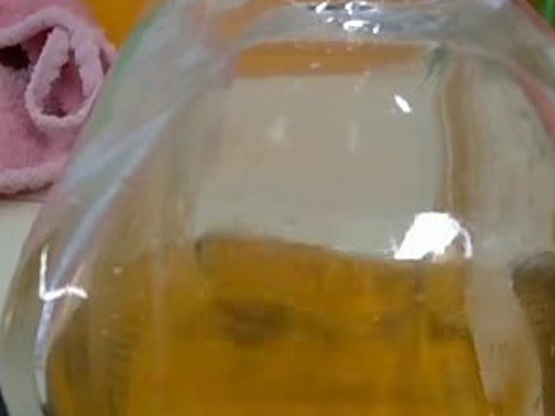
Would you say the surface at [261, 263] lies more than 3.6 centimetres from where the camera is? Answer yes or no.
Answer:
Yes.
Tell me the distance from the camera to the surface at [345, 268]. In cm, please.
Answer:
8.3
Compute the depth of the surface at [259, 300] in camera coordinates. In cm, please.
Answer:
7.3
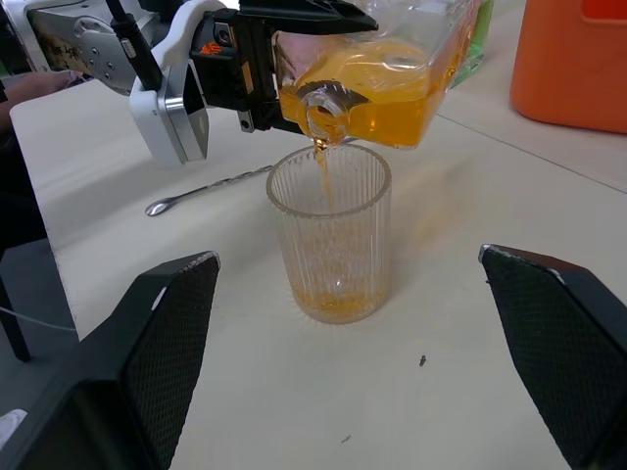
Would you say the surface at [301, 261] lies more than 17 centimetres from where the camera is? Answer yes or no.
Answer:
Yes.
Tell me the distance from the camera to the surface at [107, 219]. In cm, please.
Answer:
34.5
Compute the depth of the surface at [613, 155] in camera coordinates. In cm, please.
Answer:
33.7
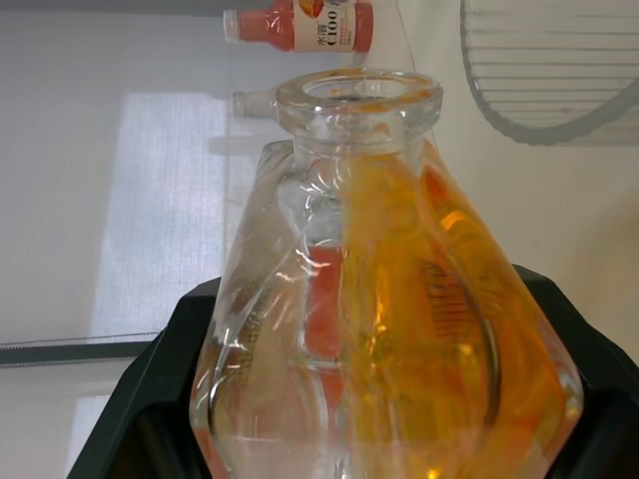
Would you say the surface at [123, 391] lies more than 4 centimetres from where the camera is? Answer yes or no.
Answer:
Yes.
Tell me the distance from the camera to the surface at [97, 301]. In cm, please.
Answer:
68.2
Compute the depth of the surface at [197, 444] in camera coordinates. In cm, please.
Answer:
6.2
